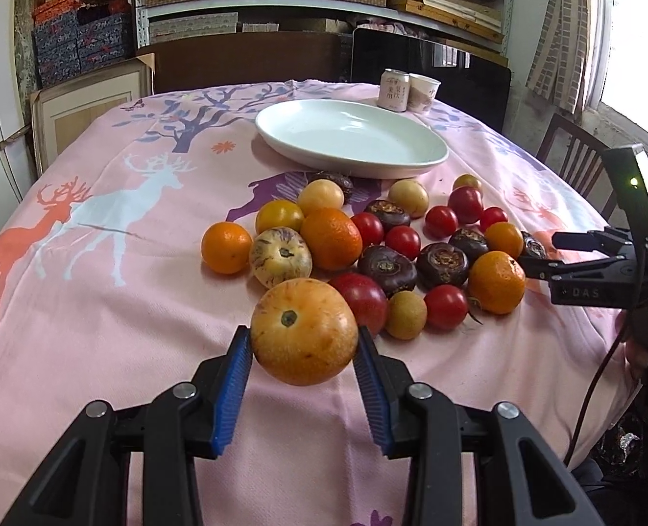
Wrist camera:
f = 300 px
The distance from the camera to the spot at pixel [108, 39] is 31.8 inches.
As the crow flies, the spot at pixel [498, 214] to the white empty plate @ [348, 137] is 9.3 inches.
The Euclidean distance from the large yellow-orange fruit @ [303, 331] to the spot at pixel [259, 492] measures 3.1 inches.
